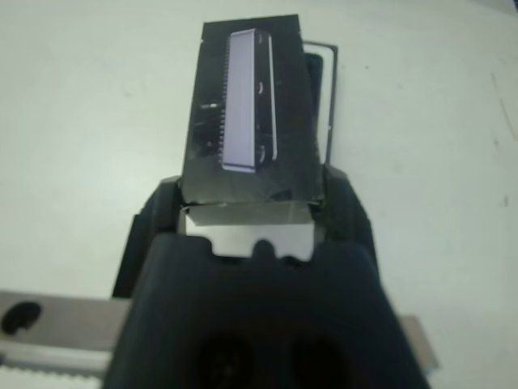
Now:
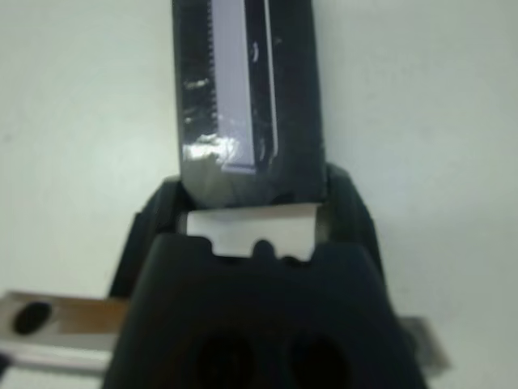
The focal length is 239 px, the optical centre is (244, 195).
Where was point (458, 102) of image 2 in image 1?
[410, 152]
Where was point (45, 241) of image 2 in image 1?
[124, 153]
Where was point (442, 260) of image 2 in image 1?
[386, 241]
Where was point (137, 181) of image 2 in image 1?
hidden
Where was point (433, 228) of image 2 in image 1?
[383, 219]
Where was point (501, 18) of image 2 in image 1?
[447, 115]
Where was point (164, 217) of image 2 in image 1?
on the gripper
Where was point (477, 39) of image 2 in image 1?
[428, 122]
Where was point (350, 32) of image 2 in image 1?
[354, 100]
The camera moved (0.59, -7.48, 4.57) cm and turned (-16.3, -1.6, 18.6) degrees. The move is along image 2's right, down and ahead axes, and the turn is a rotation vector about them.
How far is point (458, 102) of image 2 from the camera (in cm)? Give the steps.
In image 1: (410, 152)
Lens distortion: small
Corrected for the turn = (410, 152) rotated by (16.3, 1.6, -18.6) degrees = (406, 12)
Parallax in y = 12 - 102 = -90 px
Pixels from centre = 12 - 195 = -183 px
Depth = (focal length × move down - pixels from centre × move ahead) / parallax = (239 × (-7.48) - (-183) × 4.57) / (-90) = (-1787.72 - (-836.31)) / (-90) = -951.41 / (-90) = 10.6 cm
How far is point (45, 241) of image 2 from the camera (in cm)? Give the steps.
In image 1: (124, 153)
Lens distortion: small
Corrected for the turn = (124, 153) rotated by (16.3, 1.6, -18.6) degrees = (105, 123)
Parallax in y = 123 - 241 = -118 px
Pixels from centre = 123 - 195 = -72 px
Depth = (focal length × move down - pixels from centre × move ahead) / parallax = (239 × (-7.48) - (-72) × 4.57) / (-118) = (-1787.72 - (-329.04)) / (-118) = -1458.68 / (-118) = 12.4 cm
